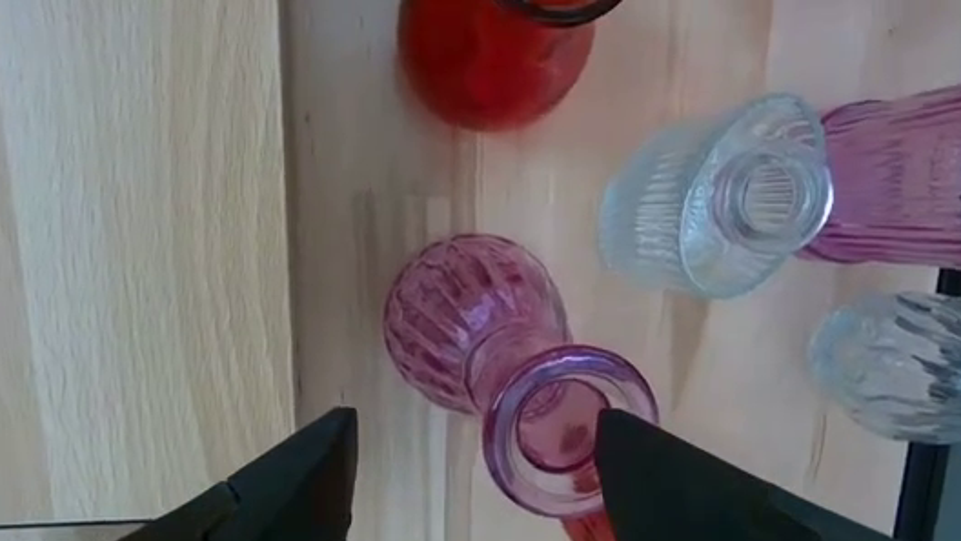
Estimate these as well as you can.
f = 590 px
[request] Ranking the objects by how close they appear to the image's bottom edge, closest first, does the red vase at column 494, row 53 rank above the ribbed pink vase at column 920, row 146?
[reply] no
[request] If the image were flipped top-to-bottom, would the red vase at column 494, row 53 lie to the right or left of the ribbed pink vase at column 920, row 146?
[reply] left
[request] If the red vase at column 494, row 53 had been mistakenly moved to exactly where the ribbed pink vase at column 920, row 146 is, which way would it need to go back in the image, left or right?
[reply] left
